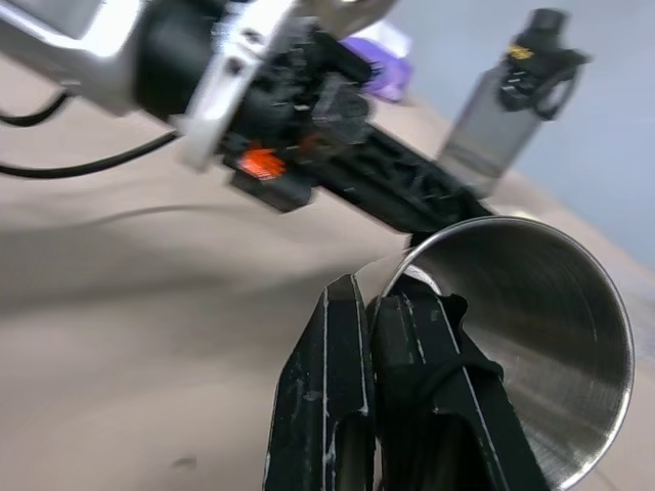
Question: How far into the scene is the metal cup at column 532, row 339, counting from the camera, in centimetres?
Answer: 11.6 centimetres

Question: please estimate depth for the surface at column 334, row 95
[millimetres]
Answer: 124 millimetres

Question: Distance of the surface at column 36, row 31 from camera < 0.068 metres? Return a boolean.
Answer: false

